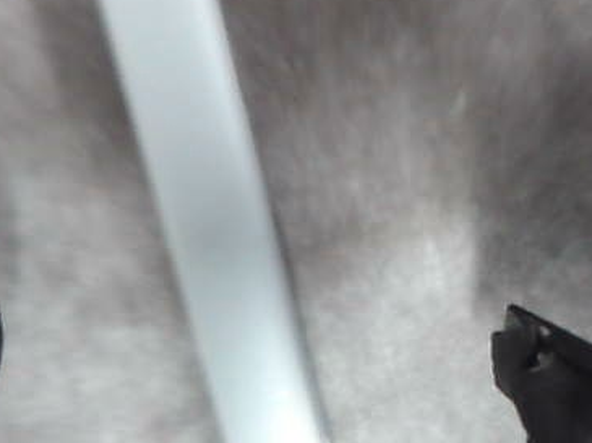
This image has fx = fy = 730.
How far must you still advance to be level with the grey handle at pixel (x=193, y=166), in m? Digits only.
0.012
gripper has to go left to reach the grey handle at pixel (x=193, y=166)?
Yes.
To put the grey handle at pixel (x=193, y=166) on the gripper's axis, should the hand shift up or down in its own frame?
up
